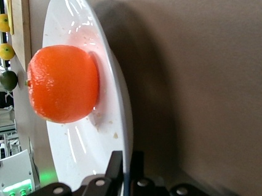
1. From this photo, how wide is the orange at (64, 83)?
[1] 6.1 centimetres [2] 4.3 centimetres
1
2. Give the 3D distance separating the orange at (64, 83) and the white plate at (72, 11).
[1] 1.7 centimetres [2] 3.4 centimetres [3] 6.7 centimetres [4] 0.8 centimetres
3
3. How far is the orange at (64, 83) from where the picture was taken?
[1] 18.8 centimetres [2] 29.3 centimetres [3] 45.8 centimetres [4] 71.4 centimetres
1
